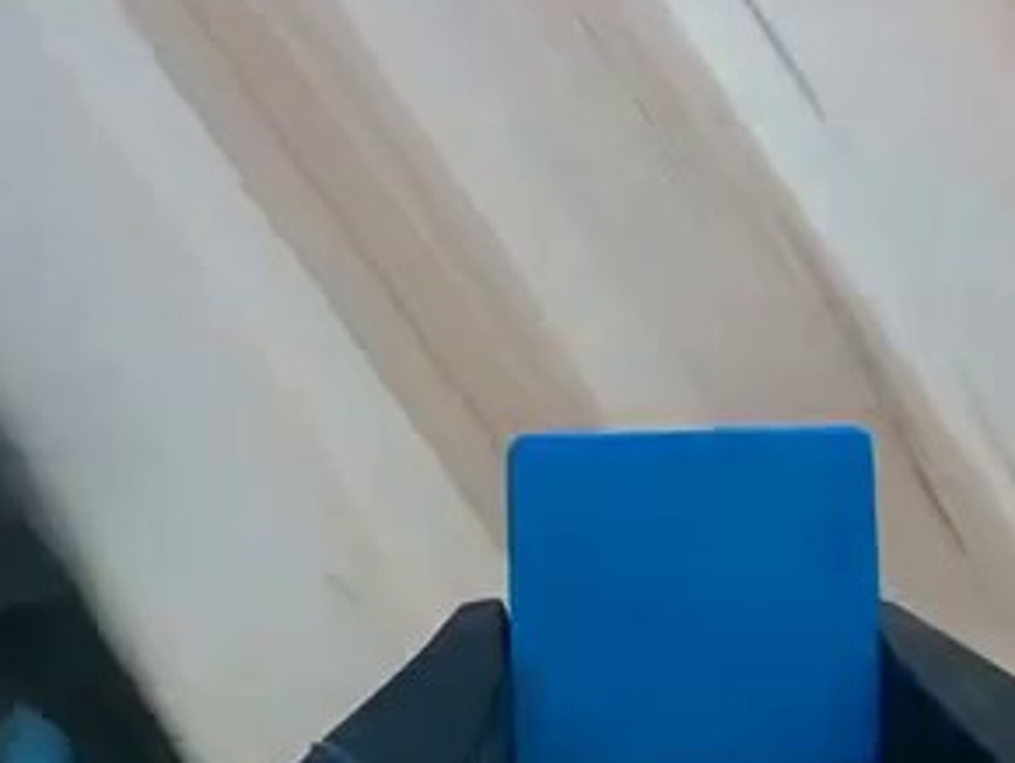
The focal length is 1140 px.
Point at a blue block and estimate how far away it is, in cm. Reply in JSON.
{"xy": [691, 533], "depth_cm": 9.8}
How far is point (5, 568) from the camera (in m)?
0.192
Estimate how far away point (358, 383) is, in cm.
19.1
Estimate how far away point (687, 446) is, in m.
0.099
